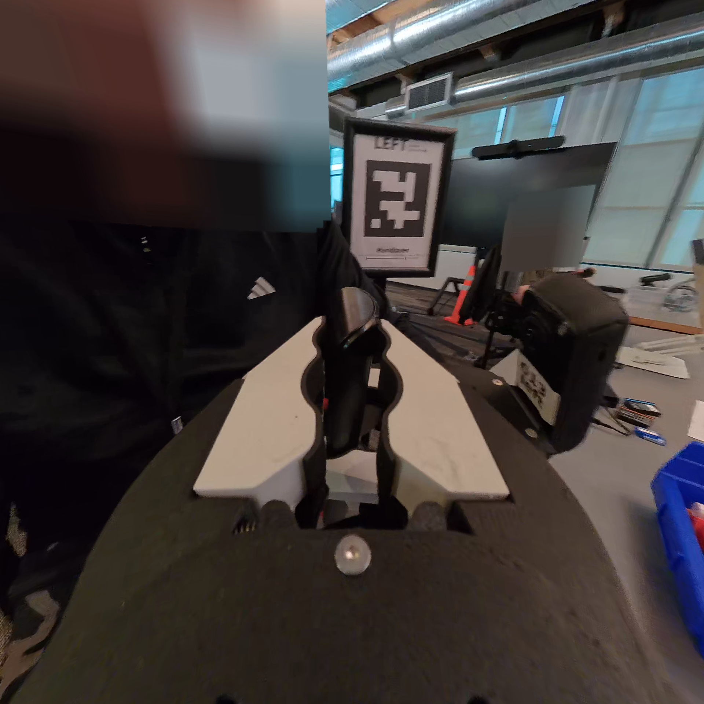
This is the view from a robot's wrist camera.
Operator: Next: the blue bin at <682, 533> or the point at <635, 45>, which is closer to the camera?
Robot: The blue bin at <682, 533>.
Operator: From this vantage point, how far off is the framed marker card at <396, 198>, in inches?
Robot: 26.1 in.
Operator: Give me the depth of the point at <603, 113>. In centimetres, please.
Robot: 337.2 cm.
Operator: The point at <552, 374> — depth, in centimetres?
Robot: 14.7 cm.
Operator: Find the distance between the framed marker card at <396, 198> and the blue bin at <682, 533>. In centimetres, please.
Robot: 68.4 cm.
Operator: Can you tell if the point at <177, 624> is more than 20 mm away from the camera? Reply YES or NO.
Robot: YES.
